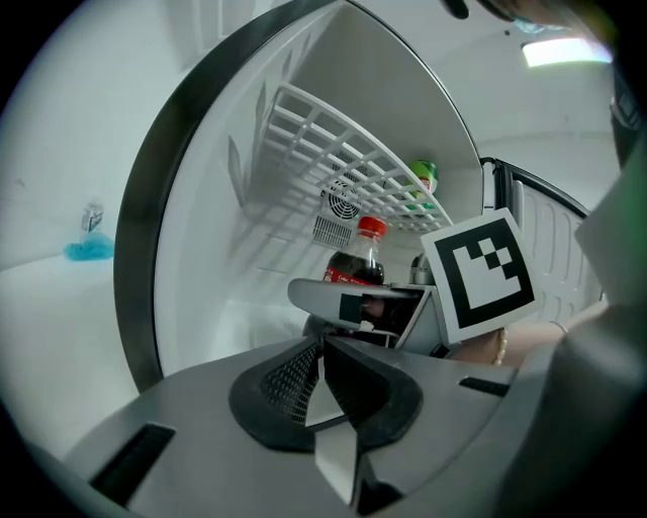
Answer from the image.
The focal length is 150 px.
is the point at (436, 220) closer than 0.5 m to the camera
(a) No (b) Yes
b
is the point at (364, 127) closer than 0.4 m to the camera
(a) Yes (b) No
a
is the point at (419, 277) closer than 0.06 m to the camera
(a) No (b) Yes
a
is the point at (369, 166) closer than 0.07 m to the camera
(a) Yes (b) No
b
